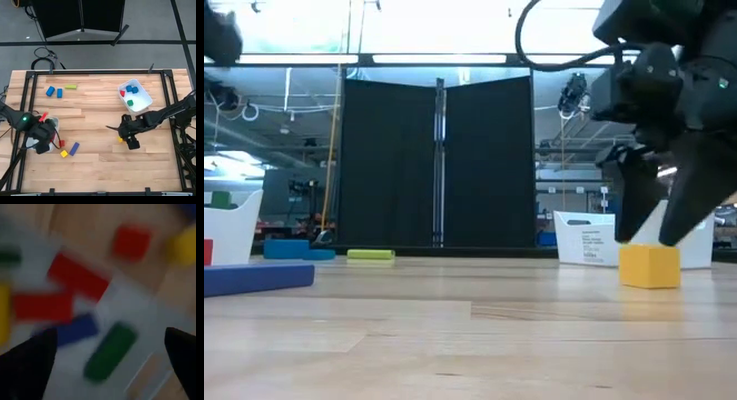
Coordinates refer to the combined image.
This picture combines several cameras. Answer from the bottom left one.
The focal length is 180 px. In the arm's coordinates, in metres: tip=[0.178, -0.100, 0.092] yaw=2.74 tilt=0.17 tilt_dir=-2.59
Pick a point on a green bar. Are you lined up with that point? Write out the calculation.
Green bar: pixel (110, 351)
Going straight down, the gripper lands at: (97, 303)
Error right in the picture ≈ 0.015 m
Error up in the picture ≈ -0.054 m
Picture right, in the arm's axes = (cos(yaw), sin(yaw)) = (cos(2.74), sin(2.74)) = (-0.920, 0.391)
Picture up, in the arm's axes = (-sin(yaw), cos(yaw)) = (-0.391, -0.920)
Move = error right · picture right + error up · picture up = 0.015 · (-0.920, 0.391) + (-0.054) · (-0.391, -0.920) = (0.007, 0.056) m
New position = tip + move = (0.178, -0.100) + (0.007, 0.056) = (0.185, -0.044) m
Distance to move = √(0.007² + 0.056²) = 0.056 m
Lined up (within 0.02 m)? 0.056 ≥ 0.02, so no
